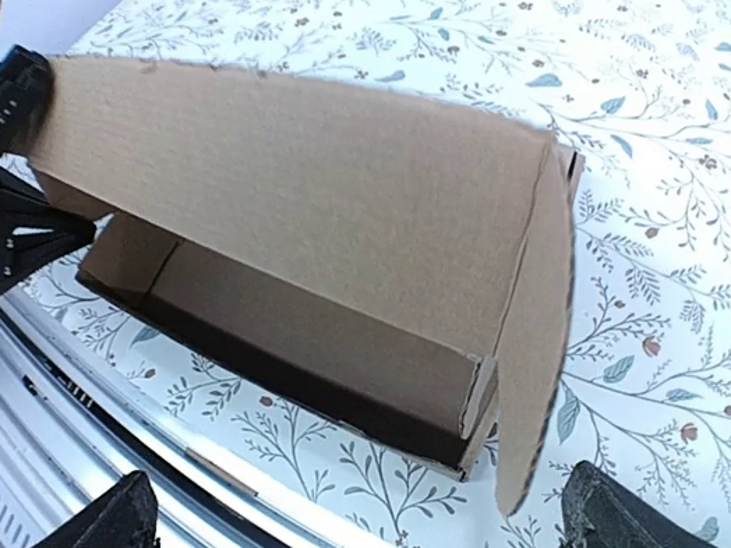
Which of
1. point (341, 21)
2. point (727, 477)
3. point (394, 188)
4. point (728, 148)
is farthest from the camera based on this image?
point (341, 21)

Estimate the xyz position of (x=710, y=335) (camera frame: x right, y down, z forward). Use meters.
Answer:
(0.212, 0.040, 0.238)

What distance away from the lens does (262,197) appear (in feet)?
0.434

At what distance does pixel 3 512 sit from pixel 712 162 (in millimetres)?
596

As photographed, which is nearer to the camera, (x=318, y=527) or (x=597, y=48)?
(x=318, y=527)

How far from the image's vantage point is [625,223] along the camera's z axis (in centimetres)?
28.3

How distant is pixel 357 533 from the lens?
0.227 m

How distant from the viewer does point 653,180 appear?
0.967 feet

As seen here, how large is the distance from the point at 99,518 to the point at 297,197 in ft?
0.303

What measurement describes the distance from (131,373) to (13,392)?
0.406 feet

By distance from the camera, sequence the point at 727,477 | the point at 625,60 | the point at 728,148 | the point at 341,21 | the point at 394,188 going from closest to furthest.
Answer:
the point at 394,188
the point at 727,477
the point at 728,148
the point at 625,60
the point at 341,21

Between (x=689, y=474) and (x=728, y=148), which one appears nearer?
(x=689, y=474)

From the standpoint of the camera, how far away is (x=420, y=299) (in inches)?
4.69

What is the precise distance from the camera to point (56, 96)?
17.6cm

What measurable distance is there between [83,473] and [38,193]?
7.26 inches

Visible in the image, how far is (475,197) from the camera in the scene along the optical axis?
0.352 ft

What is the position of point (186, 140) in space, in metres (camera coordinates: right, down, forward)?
(-0.057, -0.042, 0.140)

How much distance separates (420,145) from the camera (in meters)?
0.110

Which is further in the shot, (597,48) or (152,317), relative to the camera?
(597,48)

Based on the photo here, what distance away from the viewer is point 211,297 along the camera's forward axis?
12.12 inches

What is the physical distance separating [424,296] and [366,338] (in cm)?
16.3

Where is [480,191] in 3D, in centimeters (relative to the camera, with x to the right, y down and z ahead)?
(2.7, -1.9, 10.6)

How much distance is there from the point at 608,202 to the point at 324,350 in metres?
0.212
